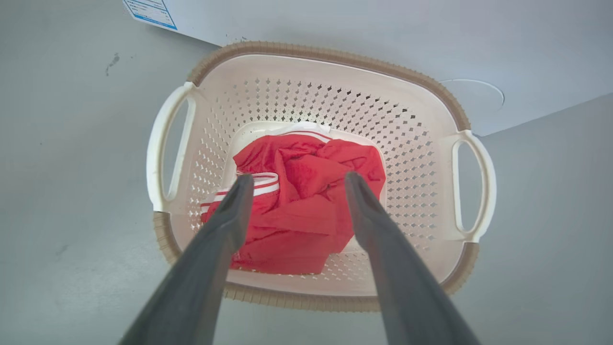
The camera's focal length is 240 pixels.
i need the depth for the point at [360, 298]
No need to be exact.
Roughly 0.20m.
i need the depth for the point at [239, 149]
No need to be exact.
Roughly 0.35m.
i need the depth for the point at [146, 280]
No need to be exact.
Roughly 0.32m.
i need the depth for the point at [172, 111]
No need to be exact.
Roughly 0.19m.
